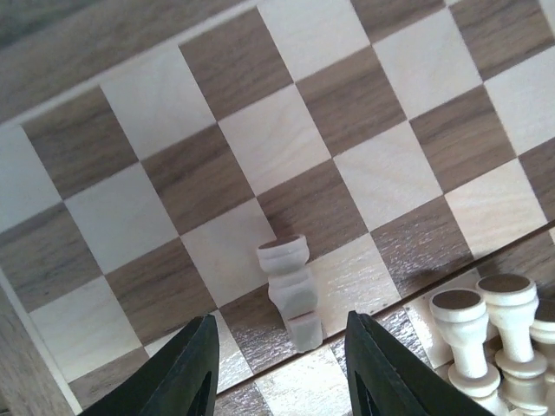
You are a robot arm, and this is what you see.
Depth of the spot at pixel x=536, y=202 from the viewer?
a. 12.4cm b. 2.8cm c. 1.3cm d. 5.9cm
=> a.
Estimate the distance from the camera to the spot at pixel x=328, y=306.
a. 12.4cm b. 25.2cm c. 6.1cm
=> a.
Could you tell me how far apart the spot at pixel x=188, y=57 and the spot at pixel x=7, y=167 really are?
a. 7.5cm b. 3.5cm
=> a.
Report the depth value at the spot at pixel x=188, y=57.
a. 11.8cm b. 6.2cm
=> a.
